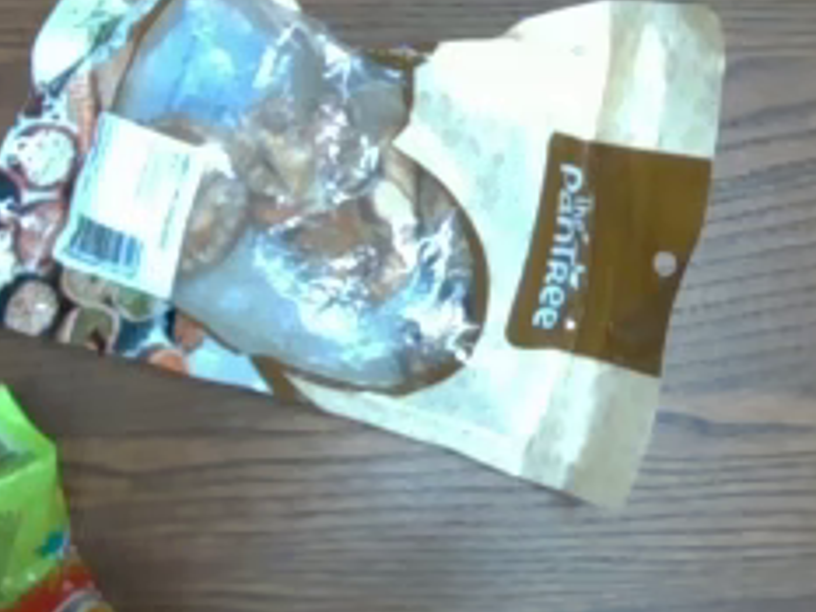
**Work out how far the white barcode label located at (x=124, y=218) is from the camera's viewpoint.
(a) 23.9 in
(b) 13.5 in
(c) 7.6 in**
b

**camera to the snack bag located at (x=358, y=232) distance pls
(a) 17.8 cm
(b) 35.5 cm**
b

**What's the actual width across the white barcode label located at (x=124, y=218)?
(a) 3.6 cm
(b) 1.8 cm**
a

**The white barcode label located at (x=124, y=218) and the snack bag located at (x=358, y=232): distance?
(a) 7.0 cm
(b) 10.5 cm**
a

